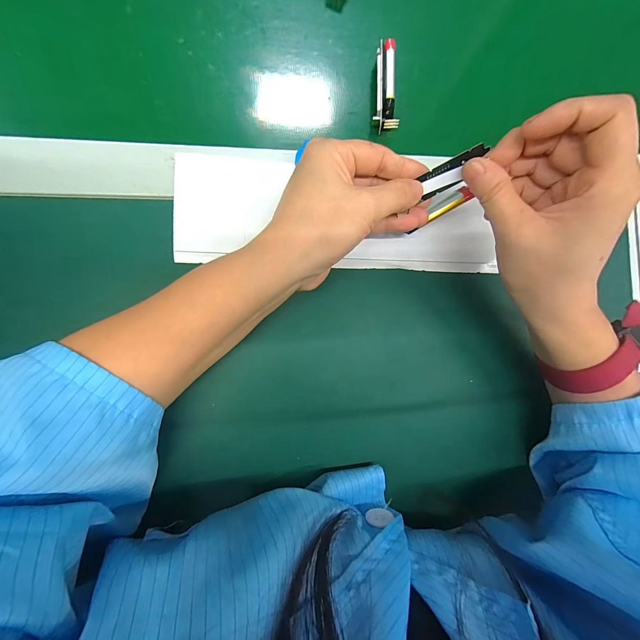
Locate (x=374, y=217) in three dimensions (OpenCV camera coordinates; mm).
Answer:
(31, -58, 175)

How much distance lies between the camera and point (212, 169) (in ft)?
0.79

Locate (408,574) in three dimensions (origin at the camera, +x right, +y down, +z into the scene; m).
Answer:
(0.049, 0.140, 0.170)

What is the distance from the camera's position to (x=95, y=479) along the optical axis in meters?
0.15

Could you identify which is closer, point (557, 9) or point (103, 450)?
point (103, 450)

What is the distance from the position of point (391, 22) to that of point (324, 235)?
2.892ft

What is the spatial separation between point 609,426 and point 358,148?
236 millimetres

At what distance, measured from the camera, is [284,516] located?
0.17 m

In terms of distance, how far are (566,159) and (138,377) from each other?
25.9cm

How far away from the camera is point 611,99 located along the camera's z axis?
0.472ft

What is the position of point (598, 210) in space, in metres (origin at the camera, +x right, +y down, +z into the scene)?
(0.141, -0.056, 0.157)

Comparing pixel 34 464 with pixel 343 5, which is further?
pixel 343 5

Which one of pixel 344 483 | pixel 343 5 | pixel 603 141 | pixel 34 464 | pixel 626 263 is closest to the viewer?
pixel 34 464

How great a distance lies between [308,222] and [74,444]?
0.498ft

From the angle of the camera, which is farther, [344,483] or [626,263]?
[626,263]

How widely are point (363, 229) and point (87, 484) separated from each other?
0.19 metres

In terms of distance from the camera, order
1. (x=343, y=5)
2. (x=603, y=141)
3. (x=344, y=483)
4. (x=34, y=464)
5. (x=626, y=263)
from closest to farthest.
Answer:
1. (x=34, y=464)
2. (x=603, y=141)
3. (x=344, y=483)
4. (x=626, y=263)
5. (x=343, y=5)

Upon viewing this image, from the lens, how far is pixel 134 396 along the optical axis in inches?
6.22

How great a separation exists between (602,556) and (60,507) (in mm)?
268

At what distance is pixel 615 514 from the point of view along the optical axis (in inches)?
7.42

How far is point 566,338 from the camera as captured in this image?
0.628 ft

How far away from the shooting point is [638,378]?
7.94 inches

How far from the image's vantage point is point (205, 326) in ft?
0.53
